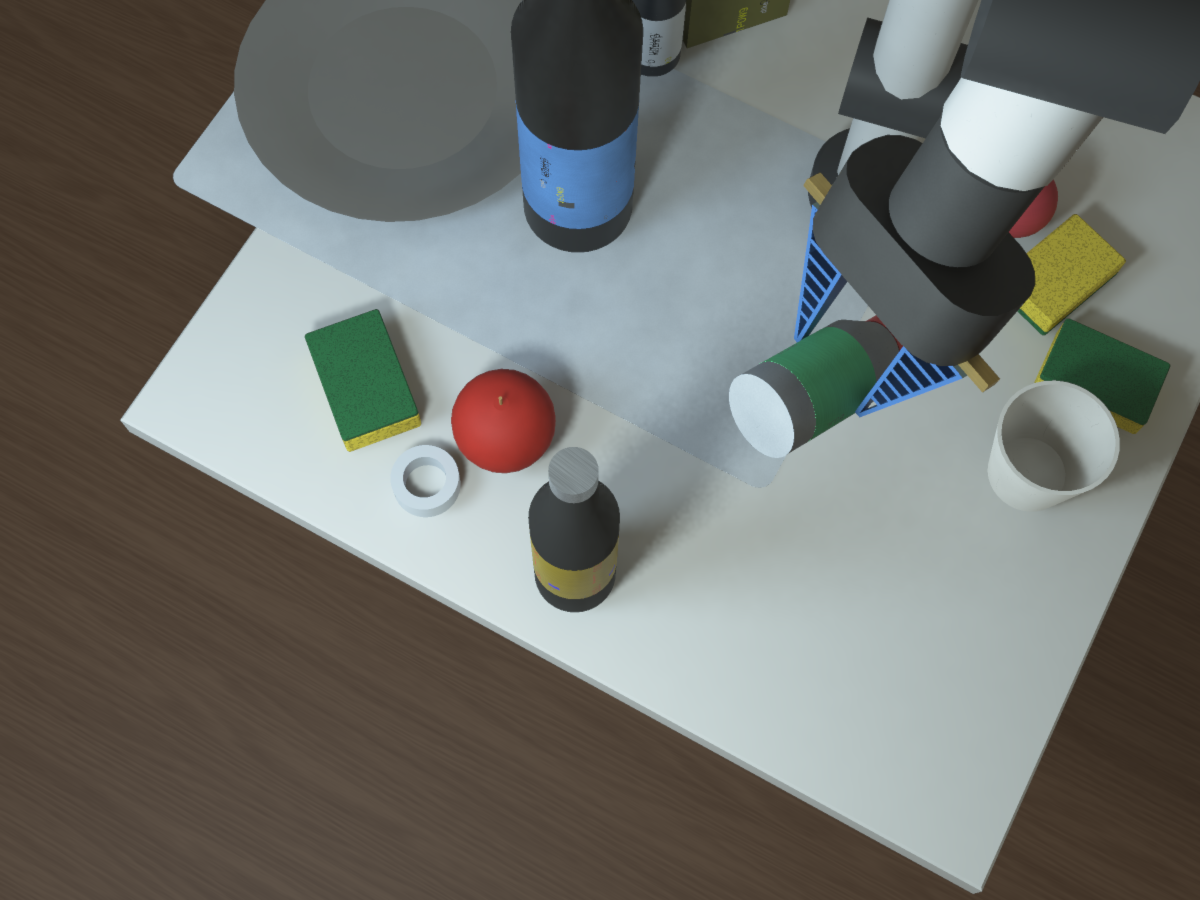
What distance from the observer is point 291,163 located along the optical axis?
1.22m

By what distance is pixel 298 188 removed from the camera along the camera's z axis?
120.5cm

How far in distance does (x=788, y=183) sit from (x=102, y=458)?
1.07m

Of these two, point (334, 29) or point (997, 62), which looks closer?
point (997, 62)

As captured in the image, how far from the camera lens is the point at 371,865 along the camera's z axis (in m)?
1.76

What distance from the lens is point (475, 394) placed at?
43.23 inches

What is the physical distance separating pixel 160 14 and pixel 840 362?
1.69m

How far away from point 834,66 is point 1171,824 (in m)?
1.03

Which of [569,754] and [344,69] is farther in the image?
[569,754]

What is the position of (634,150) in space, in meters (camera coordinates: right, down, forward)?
(0.025, -0.221, 1.123)

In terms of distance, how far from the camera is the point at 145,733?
1.81m

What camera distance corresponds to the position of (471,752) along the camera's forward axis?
1.81m

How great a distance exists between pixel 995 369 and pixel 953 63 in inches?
10.00

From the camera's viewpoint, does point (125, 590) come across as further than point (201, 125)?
No

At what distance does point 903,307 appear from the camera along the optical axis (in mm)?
661

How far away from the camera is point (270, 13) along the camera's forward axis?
126.2cm

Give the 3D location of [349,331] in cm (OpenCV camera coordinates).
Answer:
(-19.0, -9.0, 115.3)
